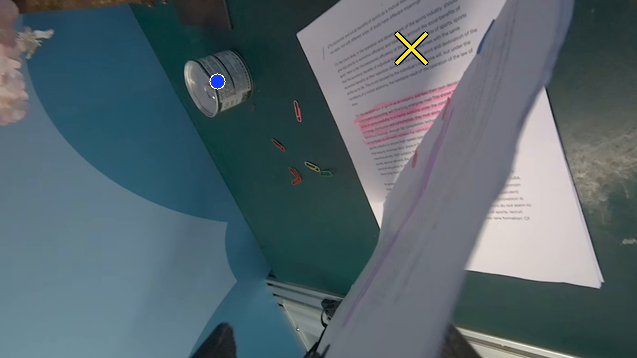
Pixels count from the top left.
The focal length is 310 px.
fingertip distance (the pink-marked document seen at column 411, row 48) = 24.9 centimetres
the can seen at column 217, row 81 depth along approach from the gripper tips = 35.7 centimetres
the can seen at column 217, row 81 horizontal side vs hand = Left
